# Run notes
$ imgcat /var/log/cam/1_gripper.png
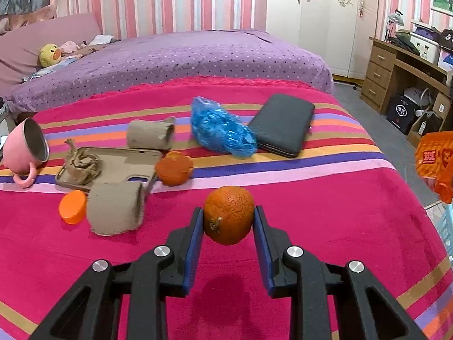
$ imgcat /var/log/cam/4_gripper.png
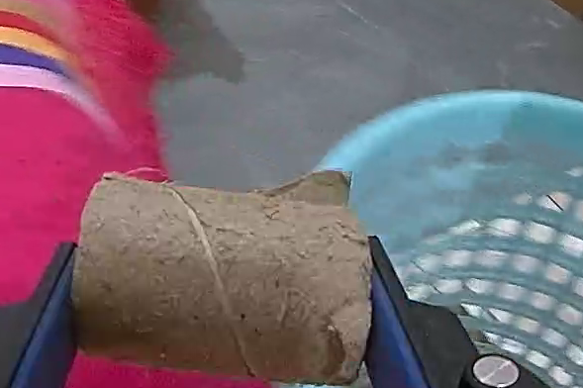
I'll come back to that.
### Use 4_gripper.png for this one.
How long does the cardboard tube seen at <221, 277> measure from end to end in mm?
52 mm.

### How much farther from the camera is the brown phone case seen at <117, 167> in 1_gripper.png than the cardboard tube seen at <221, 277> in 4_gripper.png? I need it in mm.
128 mm.

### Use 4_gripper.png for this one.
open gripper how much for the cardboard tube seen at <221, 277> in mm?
35 mm.

